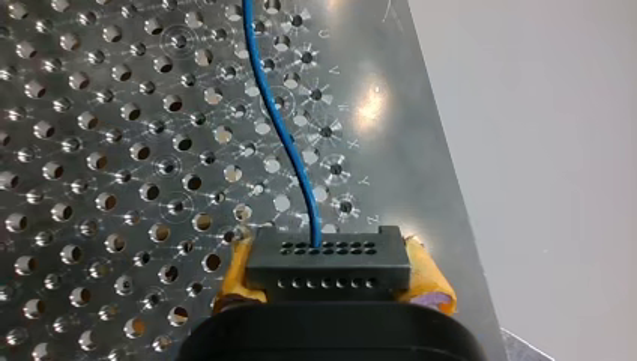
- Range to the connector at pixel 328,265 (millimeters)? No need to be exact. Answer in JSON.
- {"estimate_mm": 110}
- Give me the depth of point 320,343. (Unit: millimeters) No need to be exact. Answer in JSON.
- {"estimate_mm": 78}
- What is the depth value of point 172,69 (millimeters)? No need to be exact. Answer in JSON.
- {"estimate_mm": 225}
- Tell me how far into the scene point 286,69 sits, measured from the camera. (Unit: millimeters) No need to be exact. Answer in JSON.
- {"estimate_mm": 232}
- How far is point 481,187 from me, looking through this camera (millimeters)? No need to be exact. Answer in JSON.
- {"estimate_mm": 245}
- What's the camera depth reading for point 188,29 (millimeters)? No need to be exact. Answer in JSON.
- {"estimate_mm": 228}
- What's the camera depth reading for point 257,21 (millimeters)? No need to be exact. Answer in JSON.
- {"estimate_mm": 233}
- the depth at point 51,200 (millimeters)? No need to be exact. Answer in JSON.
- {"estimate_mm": 211}
